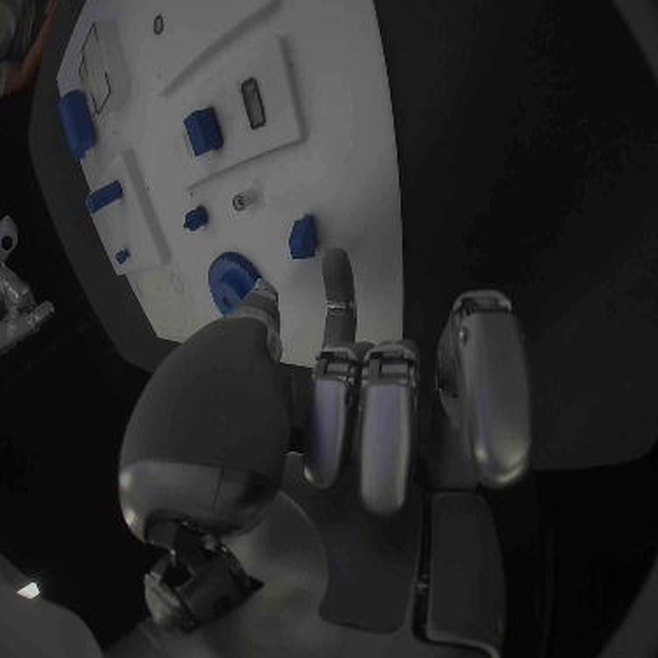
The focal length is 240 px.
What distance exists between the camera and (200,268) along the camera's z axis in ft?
0.694

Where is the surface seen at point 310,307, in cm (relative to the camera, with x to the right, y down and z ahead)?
(-1.5, -1.4, 19.0)

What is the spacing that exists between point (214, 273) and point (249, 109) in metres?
0.118

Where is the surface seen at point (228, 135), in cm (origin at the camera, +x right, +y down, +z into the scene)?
(-6.3, -10.1, 12.5)

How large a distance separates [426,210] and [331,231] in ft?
0.200

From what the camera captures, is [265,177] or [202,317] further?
[202,317]

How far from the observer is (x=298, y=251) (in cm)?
13.8

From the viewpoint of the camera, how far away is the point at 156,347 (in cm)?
36.4

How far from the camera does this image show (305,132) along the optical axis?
0.396 feet

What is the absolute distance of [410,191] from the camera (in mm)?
127

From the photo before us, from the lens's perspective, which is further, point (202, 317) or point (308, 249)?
point (202, 317)

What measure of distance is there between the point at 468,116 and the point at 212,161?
16.2 cm

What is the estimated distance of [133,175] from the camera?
0.161 m

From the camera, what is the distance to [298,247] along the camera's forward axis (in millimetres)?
136

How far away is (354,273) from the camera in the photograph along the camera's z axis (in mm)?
162

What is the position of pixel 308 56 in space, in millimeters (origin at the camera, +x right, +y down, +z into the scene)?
(-7, -119, 96)

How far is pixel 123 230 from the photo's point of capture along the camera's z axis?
20.0 centimetres

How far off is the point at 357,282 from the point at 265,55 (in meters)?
0.130

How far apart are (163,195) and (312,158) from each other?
0.500 ft

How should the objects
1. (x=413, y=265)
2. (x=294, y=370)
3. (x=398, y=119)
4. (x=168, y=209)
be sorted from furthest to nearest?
1. (x=294, y=370)
2. (x=168, y=209)
3. (x=413, y=265)
4. (x=398, y=119)

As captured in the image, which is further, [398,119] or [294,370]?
[294,370]

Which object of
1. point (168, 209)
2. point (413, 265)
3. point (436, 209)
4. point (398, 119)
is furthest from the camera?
point (168, 209)

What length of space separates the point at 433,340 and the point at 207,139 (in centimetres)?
19.4
